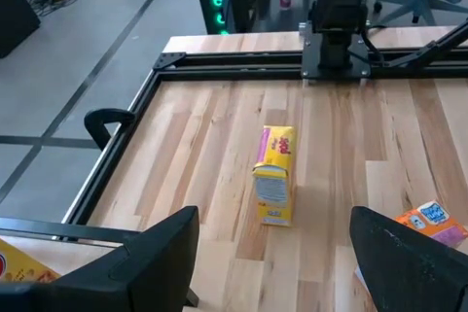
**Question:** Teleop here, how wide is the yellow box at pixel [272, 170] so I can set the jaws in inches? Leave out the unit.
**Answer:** 1.7

